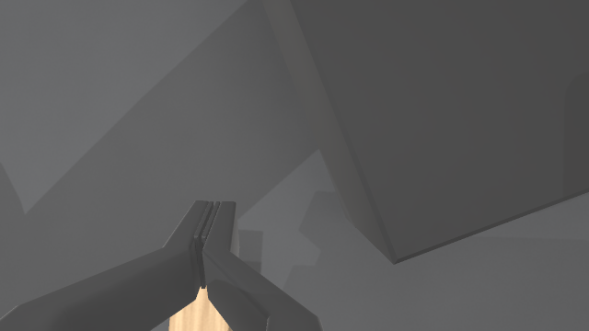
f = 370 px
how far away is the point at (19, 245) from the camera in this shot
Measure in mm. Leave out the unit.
142
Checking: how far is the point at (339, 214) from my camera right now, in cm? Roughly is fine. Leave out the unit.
14
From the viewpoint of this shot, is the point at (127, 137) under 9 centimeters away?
No.
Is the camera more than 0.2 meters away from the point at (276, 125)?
No.
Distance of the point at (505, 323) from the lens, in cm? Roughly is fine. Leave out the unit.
13
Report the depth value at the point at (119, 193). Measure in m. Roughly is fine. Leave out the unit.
0.14
